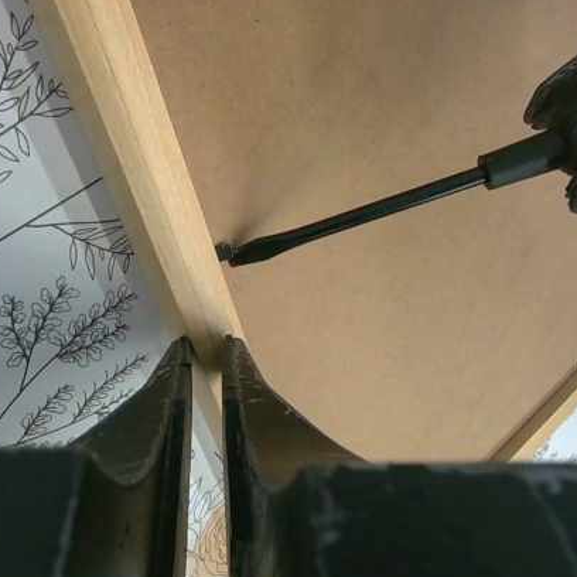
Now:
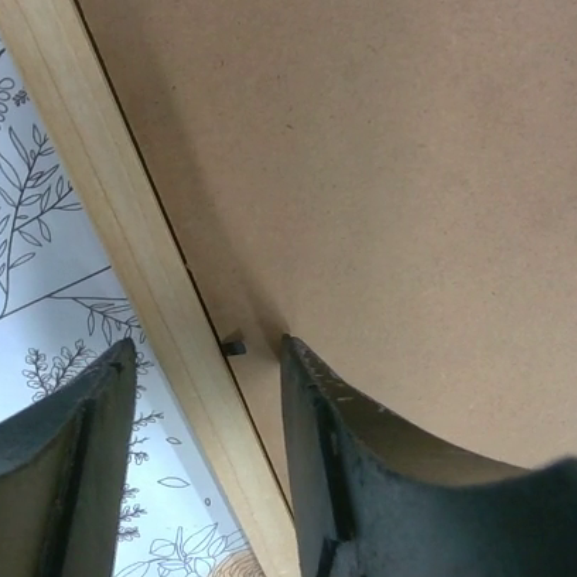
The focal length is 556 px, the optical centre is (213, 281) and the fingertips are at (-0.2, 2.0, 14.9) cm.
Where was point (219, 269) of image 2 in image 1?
[205, 168]
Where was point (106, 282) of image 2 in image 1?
[89, 202]
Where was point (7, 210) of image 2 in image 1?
out of view
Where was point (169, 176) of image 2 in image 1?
[159, 66]
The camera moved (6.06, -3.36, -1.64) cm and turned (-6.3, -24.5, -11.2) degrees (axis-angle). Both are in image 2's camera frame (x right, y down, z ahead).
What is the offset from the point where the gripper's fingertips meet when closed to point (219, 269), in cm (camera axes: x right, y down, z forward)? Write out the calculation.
Same point in image 1: (205, 168)
Lens distortion: small
With the camera's turn undone = (205, 168) rotated by (6.3, 24.5, 11.2) degrees = (492, 113)
Parallax in x = 492 − 219 = 273 px
Pixels from centre = 492 − 213 = 279 px
Depth = (focal length × move right − pixels from centre × move ahead) / parallax = (556 × 6.06 − 279 × (-1.64)) / 273 = (3369.36 − (-457.56)) / 273 = 3826.92 / 273 = 14.0 cm
Right of the camera = (x − centre x) × depth / focal length = (219 − 213) × 14.0 / 556 = 0.2 cm
Down from the camera = (y − centre y) × depth / focal length = (269 − 281) × 14.0 / 556 = -0.3 cm
Offset = (right, down, depth) − fingertips = (0.2, -0.3, 14.0) − (-0.2, 2.0, 14.9) = (0.4, -2.3, -0.9) cm
Between the fingers? no
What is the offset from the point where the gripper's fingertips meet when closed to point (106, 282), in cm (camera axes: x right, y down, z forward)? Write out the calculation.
Same point in image 1: (89, 202)
Lens distortion: small
With the camera's turn undone = (89, 202) rotated by (6.3, 24.5, 11.2) degrees = (354, 138)
Parallax in x = 354 − 106 = 248 px
Pixels from centre = 354 − 213 = 141 px
Depth = (focal length × move right − pixels from centre × move ahead) / parallax = (556 × 6.06 − 141 × (-1.64)) / 248 = (3369.36 − (-231.24)) / 248 = 3600.6 / 248 = 14.5 cm
Right of the camera = (x − centre x) × depth / focal length = (106 − 213) × 14.5 / 556 = -2.8 cm
Down from the camera = (y − centre y) × depth / focal length = (282 − 281) × 14.5 / 556 = 0.0 cm
Offset = (right, down, depth) − fingertips = (-2.8, 0.0, 14.5) − (-0.2, 2.0, 14.9) = (-2.6, -2.0, -0.4) cm
Between the fingers? maybe
